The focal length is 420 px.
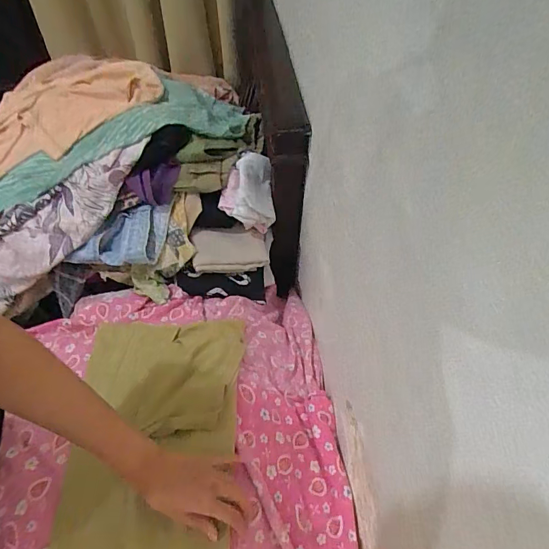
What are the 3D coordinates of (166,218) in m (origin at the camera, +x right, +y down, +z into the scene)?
(-0.193, -0.099, 0.744)

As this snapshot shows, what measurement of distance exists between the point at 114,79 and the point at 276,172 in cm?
36.4

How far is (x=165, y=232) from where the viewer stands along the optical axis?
0.745 metres

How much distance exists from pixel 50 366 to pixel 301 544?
37.0 centimetres

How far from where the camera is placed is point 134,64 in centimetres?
84.7

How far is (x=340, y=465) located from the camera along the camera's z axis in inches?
23.38

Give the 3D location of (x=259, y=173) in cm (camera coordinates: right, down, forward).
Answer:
(-2.9, -18.5, 78.3)

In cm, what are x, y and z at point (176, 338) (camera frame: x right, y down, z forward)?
(-14.9, 9.8, 62.6)

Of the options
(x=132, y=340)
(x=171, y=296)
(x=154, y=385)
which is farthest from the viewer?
(x=171, y=296)

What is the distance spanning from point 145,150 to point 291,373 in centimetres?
47.2

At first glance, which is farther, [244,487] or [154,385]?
[154,385]

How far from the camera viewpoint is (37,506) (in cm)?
49.5

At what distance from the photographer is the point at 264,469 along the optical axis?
1.770ft

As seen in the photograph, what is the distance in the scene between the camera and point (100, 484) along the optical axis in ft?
1.679

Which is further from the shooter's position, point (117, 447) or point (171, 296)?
point (171, 296)

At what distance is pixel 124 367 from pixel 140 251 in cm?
22.5

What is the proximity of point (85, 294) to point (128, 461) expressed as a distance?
510 mm

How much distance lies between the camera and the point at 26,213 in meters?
0.747

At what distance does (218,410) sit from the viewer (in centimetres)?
53.3

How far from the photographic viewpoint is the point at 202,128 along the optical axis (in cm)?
81.6

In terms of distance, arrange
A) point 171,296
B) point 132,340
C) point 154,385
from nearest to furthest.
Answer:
point 154,385
point 132,340
point 171,296

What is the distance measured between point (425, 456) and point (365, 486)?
21.8 cm

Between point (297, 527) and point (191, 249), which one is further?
point (191, 249)
